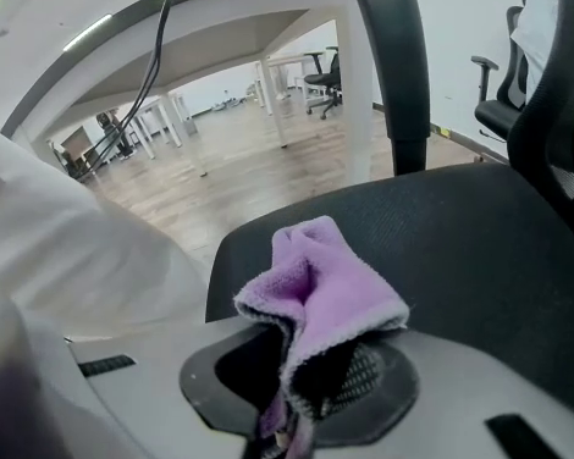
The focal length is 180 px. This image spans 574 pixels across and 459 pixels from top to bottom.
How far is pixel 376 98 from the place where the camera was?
5.400 feet

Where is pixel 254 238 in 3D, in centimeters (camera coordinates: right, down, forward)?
(-2.9, 0.8, 16.4)

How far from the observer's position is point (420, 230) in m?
0.127

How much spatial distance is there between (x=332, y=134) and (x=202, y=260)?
1371 mm

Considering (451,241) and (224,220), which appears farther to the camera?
(224,220)

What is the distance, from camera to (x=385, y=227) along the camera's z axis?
136mm

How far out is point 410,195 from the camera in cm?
14.9

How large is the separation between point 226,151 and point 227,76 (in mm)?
3340

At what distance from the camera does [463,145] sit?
0.953 m

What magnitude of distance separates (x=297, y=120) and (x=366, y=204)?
82.98 inches

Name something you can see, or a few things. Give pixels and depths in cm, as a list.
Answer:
- small purple fuzzy cloth [326,287]: 9.2 cm

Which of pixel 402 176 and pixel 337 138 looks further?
pixel 337 138

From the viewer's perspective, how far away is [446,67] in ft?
2.502

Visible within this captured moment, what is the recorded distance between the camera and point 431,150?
3.277 feet

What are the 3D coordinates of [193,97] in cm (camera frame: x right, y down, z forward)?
(-225.0, -301.8, 351.9)

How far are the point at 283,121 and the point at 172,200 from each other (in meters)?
1.461

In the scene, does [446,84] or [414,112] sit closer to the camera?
[414,112]

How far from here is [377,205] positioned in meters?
0.151
